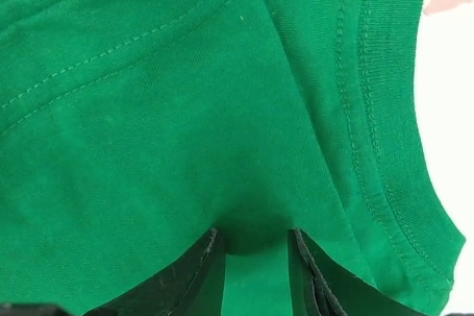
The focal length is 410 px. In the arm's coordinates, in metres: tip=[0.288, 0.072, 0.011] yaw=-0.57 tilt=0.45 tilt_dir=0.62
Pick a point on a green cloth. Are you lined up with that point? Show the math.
Green cloth: pixel (130, 92)
Spot straight below the gripper: (254, 235)
Offset right in the image ≈ -0.038 m
Offset up in the image ≈ 0.053 m
Image right, in the arm's axes = (cos(yaw), sin(yaw)) = (cos(-0.57), sin(-0.57)) = (0.842, -0.540)
Image up, in the arm's axes = (-sin(yaw), cos(yaw)) = (0.540, 0.842)
Move = offset right × image right + offset up × image up = -0.038 × (0.842, -0.540) + 0.053 × (0.540, 0.842) = (-0.003, 0.065) m
New position = tip + move = (0.288, 0.072) + (-0.003, 0.065) = (0.285, 0.137) m
Distance to move = √((-0.003)² + 0.065²) = 0.065 m
Lined up (within 0.02 m)? 0.065 ≥ 0.02, so no
